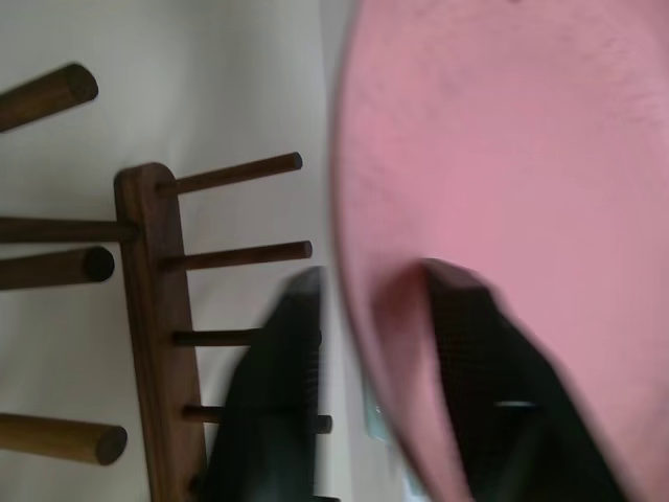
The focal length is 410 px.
### The surface at 553,51 or the surface at 415,74, farther from camera? Answer in a sentence.
Between the surface at 553,51 and the surface at 415,74, the greater distance from the camera belongs to the surface at 553,51.

### Camera-to-surface at 529,70 range in metres? Roughly is fine. Answer in a sentence.
The range from the camera to the surface at 529,70 is 0.13 meters.

### Depth check: which is nearer the camera, the surface at 397,41 or the surface at 130,214? Answer in a sentence.
Of the surface at 397,41 and the surface at 130,214, the camera is closer to the surface at 397,41.

### Please report the distance between the lens and the surface at 385,103. I need it in metres. Roughly is fine. Answer in a sentence.
The camera sees the surface at 385,103 at a depth of 0.10 meters.

### How far back from the lens is the surface at 393,113 in metres? Roughly is fine. Answer in a sentence.
Along the camera's viewing axis, the surface at 393,113 is 0.10 meters out.

